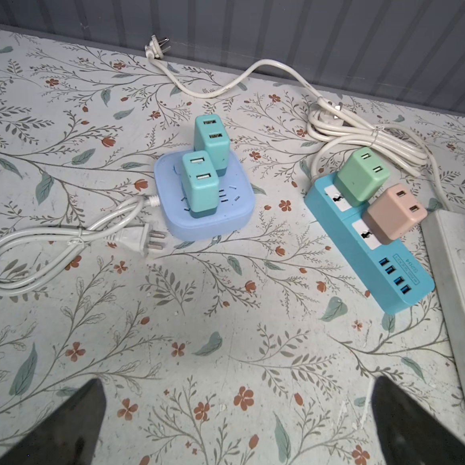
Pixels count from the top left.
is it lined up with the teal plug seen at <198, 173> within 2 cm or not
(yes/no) No.
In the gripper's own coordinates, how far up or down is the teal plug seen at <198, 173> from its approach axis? 1.2 in up.
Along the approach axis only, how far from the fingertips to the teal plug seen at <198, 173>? ~6.8 in.
